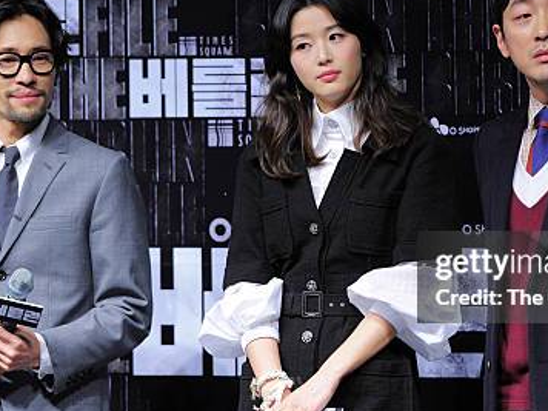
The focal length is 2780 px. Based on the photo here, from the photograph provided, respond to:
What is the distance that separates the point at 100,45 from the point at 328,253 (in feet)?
8.37

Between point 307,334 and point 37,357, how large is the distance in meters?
0.75

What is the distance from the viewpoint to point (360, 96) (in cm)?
781

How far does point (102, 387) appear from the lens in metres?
7.93

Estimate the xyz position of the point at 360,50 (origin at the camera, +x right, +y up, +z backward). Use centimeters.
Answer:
(25, 44, -784)

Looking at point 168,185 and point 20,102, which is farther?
point 168,185

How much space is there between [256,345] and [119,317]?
1.71 ft

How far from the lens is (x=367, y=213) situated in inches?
295

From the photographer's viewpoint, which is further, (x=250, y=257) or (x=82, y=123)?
(x=82, y=123)

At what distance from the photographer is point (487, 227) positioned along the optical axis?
7.70 meters

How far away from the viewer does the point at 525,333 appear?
24.3 ft

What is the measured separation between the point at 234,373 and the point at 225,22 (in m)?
1.22

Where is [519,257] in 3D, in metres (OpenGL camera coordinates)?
(0.66, -0.14, -7.49)

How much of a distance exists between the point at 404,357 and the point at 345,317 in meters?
0.19

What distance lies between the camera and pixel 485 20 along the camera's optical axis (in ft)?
31.0

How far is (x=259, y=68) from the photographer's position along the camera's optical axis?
9647 millimetres

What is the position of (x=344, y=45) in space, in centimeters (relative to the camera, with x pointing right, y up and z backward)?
(20, 45, -775)

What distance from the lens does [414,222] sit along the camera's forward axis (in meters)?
7.47

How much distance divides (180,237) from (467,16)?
127 centimetres

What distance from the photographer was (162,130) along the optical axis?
9.76m
